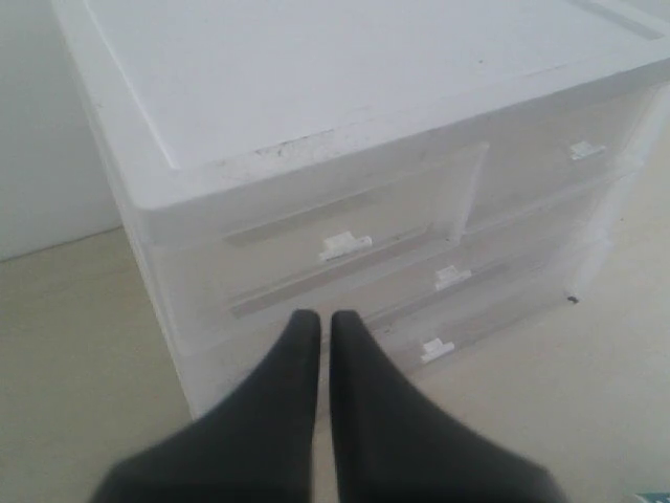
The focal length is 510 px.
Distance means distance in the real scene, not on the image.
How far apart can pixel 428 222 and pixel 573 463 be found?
20.8 centimetres

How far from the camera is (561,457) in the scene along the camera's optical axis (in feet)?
1.200

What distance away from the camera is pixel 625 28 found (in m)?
0.336

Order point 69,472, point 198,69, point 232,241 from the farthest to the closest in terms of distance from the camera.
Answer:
point 69,472 > point 198,69 > point 232,241

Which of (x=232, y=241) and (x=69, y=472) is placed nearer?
(x=232, y=241)

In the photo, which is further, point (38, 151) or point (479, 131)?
point (38, 151)

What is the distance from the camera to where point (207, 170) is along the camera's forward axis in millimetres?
219

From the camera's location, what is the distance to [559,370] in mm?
417

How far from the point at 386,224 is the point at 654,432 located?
0.270 meters

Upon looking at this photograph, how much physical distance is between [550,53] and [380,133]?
0.135 m

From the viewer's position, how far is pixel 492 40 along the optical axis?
32.2 cm

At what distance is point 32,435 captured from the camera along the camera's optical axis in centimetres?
37.6

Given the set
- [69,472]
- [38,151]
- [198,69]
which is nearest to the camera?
[198,69]

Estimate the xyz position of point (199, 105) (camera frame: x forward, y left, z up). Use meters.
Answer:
(0.261, 0.068, 0.062)

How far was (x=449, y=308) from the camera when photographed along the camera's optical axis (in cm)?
37.8

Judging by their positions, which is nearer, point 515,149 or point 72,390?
point 515,149

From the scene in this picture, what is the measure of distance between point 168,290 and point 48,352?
26.2cm

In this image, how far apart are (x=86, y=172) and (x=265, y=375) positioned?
46.0 cm

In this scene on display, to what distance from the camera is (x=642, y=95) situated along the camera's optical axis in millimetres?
319

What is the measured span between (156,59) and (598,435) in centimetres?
39.1

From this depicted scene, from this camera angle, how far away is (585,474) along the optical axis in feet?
1.171

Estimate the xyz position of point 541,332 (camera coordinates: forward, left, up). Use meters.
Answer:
(0.445, -0.178, -0.089)

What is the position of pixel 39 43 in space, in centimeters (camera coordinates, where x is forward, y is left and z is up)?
(39.9, 22.5, 14.1)
